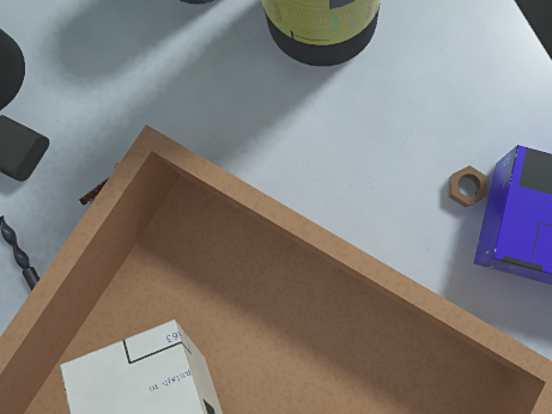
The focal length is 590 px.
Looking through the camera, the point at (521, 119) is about forty-three centimetres away.
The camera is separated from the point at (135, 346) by thirty-four centimetres.
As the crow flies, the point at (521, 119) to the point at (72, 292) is thirty-four centimetres.
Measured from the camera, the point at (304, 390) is forty-two centimetres away.
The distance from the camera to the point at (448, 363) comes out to forty-one centimetres.
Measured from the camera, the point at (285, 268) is forty-three centimetres away.
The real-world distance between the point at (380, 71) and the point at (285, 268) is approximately seventeen centimetres.
